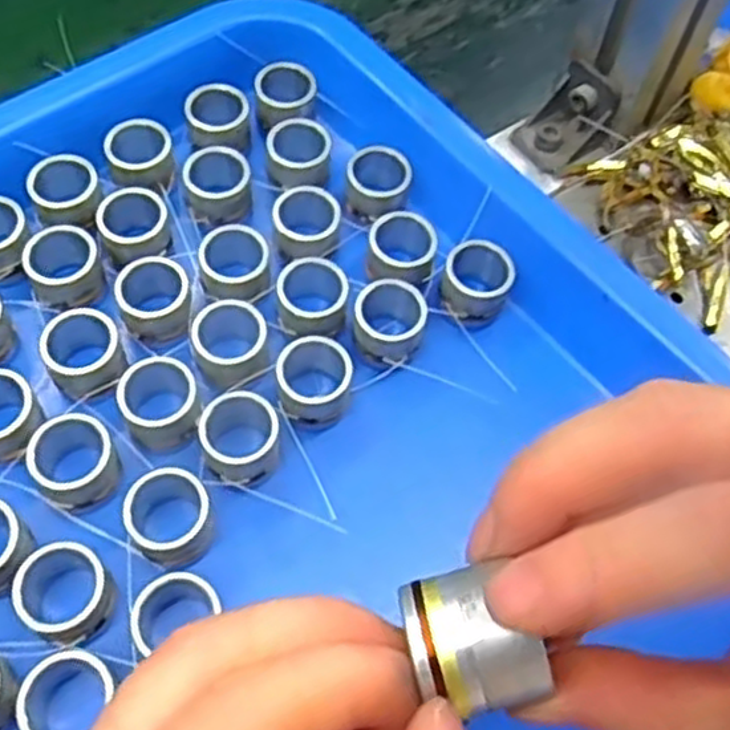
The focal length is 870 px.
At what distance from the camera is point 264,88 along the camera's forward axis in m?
0.347

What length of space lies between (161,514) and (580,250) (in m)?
0.169

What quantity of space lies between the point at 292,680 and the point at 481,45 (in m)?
0.344

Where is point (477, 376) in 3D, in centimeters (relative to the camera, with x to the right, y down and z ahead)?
(4.0, 0.3, 31.7)

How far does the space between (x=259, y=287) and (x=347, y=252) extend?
43mm

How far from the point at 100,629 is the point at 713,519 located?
187 millimetres

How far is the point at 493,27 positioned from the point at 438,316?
0.184 m

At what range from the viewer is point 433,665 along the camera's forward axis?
0.512ft

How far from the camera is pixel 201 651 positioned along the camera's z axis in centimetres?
15.4

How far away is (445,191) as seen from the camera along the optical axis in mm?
338

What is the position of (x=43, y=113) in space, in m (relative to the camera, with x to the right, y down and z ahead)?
(-0.120, -0.094, 0.318)

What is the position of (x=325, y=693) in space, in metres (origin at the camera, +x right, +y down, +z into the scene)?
(-0.007, 0.054, 0.150)

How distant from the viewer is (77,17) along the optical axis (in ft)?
1.324

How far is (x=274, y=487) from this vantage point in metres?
0.288

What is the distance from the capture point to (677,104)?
38.6 cm

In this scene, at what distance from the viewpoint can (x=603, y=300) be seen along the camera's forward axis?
0.303 meters

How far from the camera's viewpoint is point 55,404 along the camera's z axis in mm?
301

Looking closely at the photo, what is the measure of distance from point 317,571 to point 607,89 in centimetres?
22.5
